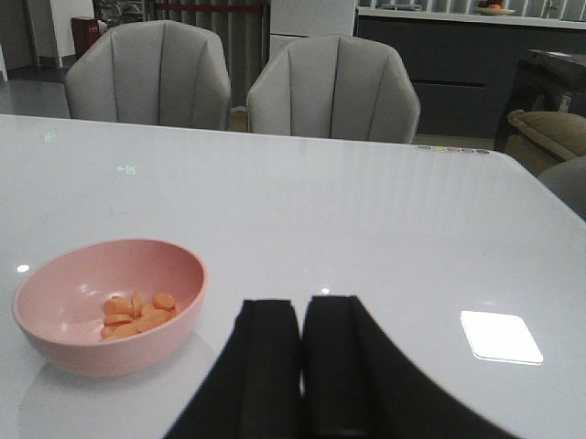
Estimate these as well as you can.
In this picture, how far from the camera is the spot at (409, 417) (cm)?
Roughly 7.0cm.
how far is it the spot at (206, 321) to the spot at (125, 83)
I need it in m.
I get 1.167m.
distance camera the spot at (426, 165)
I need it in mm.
Somewhere near 800mm.
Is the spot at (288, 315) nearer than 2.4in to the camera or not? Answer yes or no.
no
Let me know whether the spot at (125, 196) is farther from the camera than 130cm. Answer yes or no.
no
